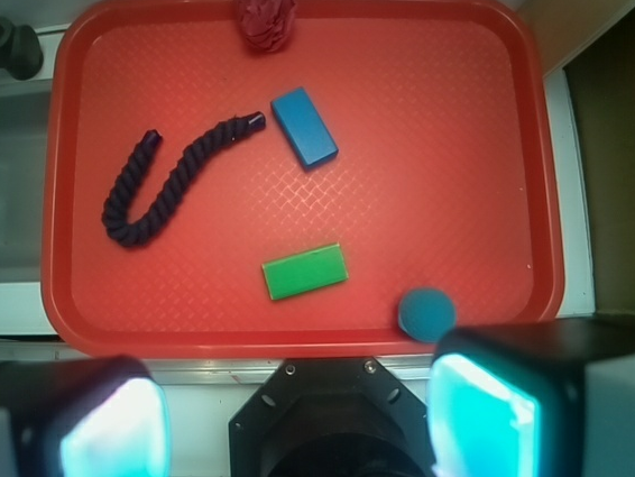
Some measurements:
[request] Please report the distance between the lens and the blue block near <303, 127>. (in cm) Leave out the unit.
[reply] 30.9
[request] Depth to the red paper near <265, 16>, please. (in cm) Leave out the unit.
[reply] 30.7
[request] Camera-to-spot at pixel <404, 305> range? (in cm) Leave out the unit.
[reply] 29.2
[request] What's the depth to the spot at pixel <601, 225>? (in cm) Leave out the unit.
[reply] 31.4
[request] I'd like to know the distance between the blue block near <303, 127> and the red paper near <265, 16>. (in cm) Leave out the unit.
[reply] 10.0
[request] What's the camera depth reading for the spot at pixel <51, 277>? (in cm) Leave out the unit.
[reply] 28.1
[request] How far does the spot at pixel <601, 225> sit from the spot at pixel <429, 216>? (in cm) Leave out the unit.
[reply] 15.2
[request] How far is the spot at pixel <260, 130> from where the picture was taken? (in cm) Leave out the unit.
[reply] 31.7
